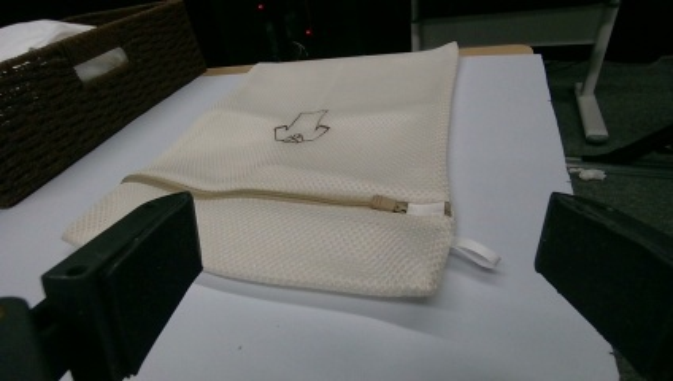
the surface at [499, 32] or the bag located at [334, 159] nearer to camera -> the bag located at [334, 159]
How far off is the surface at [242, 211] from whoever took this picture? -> 26.4 centimetres
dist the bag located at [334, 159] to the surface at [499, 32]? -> 129.9 centimetres
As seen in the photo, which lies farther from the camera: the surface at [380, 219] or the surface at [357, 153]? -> the surface at [357, 153]
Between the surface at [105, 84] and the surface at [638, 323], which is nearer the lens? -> the surface at [638, 323]
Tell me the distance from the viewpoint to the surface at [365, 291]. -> 19.3 centimetres
